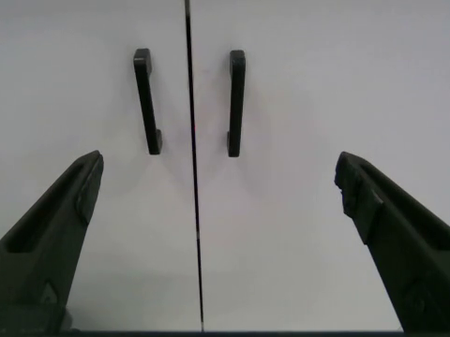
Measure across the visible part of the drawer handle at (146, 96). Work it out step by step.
True span ≈ 9.3 cm
Edges: (140, 48), (155, 154)
Apparent span = sqrt((155 - 140)^2 + (154 - 48)^2) = 107 px
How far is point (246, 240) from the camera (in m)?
0.384
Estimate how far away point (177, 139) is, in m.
0.290
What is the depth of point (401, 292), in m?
0.083
